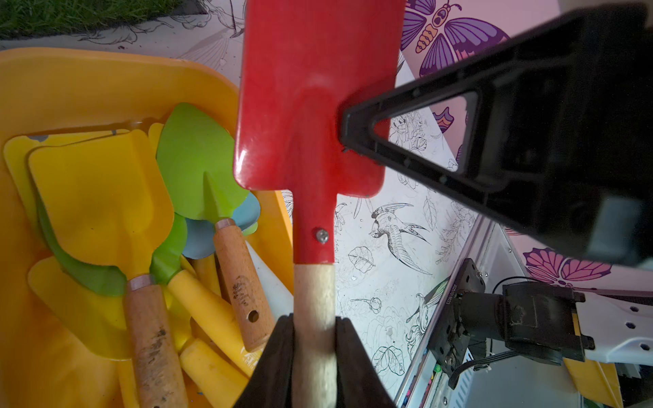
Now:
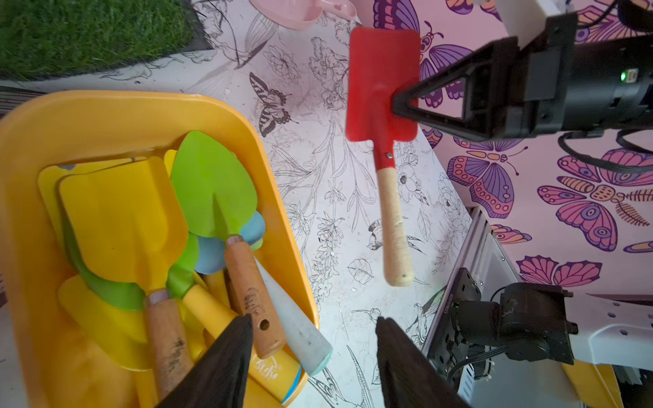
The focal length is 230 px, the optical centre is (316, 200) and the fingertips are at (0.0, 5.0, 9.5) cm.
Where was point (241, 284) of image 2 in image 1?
[230, 272]
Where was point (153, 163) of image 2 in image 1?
[136, 136]
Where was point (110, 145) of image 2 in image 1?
[87, 115]
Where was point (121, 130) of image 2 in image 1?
[98, 97]
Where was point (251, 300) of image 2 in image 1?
[240, 289]
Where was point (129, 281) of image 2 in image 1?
[109, 264]
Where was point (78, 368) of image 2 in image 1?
[54, 354]
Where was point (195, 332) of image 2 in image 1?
[181, 320]
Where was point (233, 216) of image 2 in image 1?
[225, 197]
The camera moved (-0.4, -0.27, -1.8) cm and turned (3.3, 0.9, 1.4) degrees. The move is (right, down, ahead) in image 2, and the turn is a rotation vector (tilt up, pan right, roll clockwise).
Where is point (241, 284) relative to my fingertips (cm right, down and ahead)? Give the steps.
Same point in image 1: (230, 272)
Lens distortion: small
Corrected for the turn = (230, 272) rotated by (-3.3, -0.9, -1.4) degrees = (226, 290)
Parallax in x = 226 − 241 = -15 px
Pixels from centre = 226 − 316 = -90 px
Depth = (focal length × move right − pixels from centre × move ahead) ÷ parallax = (230 × (-0.4) − (-90) × (-1.8)) ÷ (-15) = (-92 − 162) ÷ (-15) = -254 ÷ (-15) = 16.9 cm
Right of the camera ≈ -5.5 cm
Down from the camera ≈ 5.9 cm
From the fingertips = (right, down, depth) − fingertips = (-5.5, 5.9, 16.9) − (0.0, 5.0, 9.5) = (-5.5, 0.9, 7.4) cm
If I closed now, would that point be between the fingertips? no
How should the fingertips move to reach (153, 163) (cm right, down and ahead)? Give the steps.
Same point in image 1: (136, 136)
Lens distortion: small
Corrected for the turn = (136, 136) rotated by (-3.3, -0.9, -1.4) degrees = (131, 154)
Parallax in x = 131 − 153 = -22 px
Pixels from centre = 131 − 316 = -185 px
Depth = (focal length × move right − pixels from centre × move ahead) ÷ parallax = (230 × (-0.4) − (-185) × (-1.8)) ÷ (-22) = (-92 − 333) ÷ (-22) = -425 ÷ (-22) = 19.3 cm
Right of the camera ≈ -13.6 cm
Down from the camera ≈ -2.9 cm
From the fingertips = (right, down, depth) − fingertips = (-13.6, -2.9, 19.3) − (0.0, 5.0, 9.5) = (-13.6, -7.9, 9.8) cm
If I closed now, would that point be between the fingertips? no
